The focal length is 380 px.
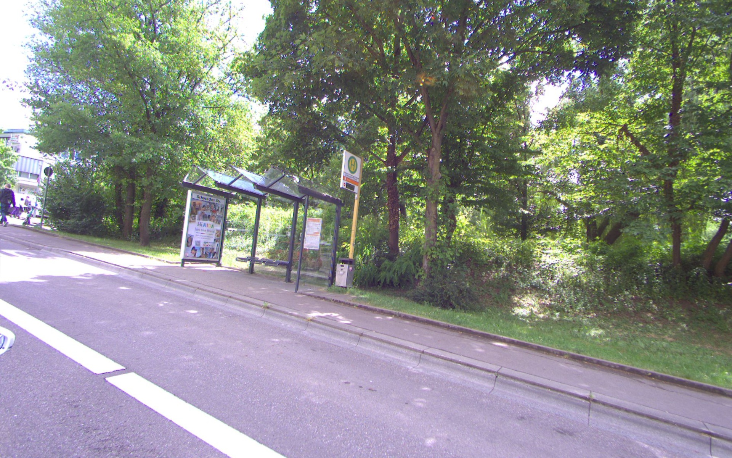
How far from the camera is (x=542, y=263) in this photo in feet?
40.8

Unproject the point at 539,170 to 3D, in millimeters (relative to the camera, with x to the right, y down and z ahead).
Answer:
(5318, -2044, 11650)

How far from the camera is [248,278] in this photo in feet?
34.2

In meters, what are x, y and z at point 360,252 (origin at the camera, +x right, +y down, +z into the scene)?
(-0.23, 0.42, 12.28)

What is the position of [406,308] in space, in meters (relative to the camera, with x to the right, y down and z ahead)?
(0.84, 1.43, 8.07)

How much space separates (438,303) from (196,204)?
25.2ft

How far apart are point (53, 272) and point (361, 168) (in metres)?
7.33

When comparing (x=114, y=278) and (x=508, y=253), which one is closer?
(x=114, y=278)

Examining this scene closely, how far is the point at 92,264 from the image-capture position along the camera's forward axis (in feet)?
32.5

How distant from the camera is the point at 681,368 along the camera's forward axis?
584 centimetres

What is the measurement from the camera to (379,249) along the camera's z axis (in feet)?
50.6

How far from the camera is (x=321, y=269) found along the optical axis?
13399 mm

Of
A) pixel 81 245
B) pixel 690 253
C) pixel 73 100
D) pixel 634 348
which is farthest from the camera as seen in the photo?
pixel 73 100

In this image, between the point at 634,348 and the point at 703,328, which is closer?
the point at 634,348

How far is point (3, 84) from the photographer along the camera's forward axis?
42.2 feet

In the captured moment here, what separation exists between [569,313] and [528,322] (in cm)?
166

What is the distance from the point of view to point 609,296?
10.7 metres

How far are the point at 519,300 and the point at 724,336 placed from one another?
4.41 m

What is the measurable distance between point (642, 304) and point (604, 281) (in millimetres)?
1346

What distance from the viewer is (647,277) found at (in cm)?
1081

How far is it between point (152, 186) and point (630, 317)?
18.0 metres

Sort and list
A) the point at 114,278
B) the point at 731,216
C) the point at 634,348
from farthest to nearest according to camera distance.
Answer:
the point at 731,216 > the point at 114,278 > the point at 634,348

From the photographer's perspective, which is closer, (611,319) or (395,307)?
(395,307)
